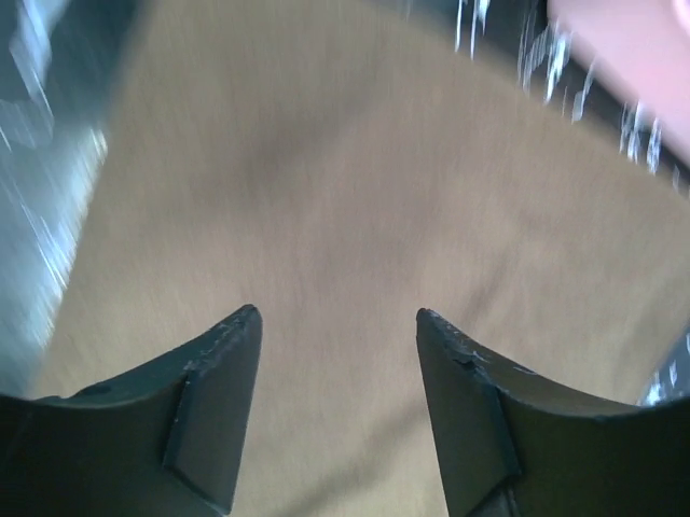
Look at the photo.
Prompt: Check whether pixel (636, 237) lies at a greater depth than pixel (543, 85). True or false?
Response: true

Prompt: Estimate how far from the lens pixel (383, 304) is. Measure in cm. Just the number.
Response: 27

Prompt: Quick check: how far is pixel (342, 197) from pixel (383, 304) in cm? Just the number.
Response: 8

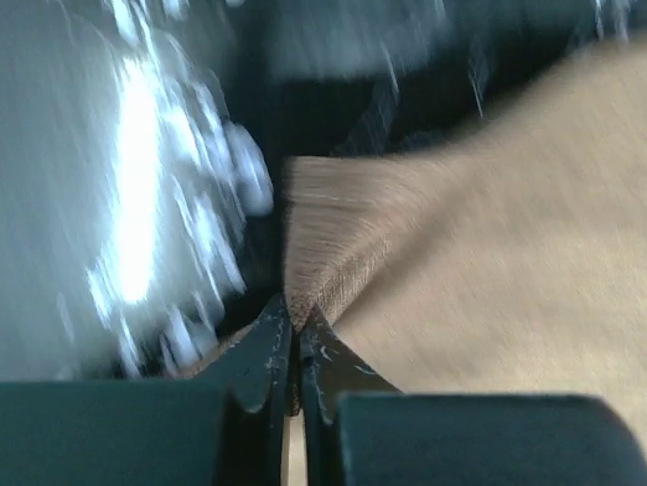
Prompt: Check whether pixel (609, 393) lies at a greater depth than pixel (399, 485). True or false?
Response: true

Prompt: Estimate how far from the lens pixel (641, 104) is. Measure in cm. Just the number.
Response: 15

Prompt: Quick check: how far is pixel (379, 172) from pixel (399, 485) in cm? Just the number.
Response: 12

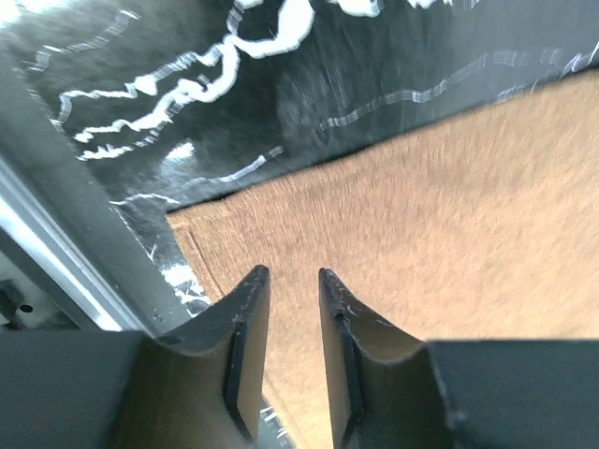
Prompt: Check whether pixel (498, 16) lies at a greater depth than pixel (65, 267). True or false?
Response: false

Prompt: Estimate how far from the lens pixel (80, 168) is. Measure in cm. Just the number.
Response: 17

Prompt: Quick check: how far is pixel (65, 267) from pixel (498, 16) in cm? Just the number.
Response: 25

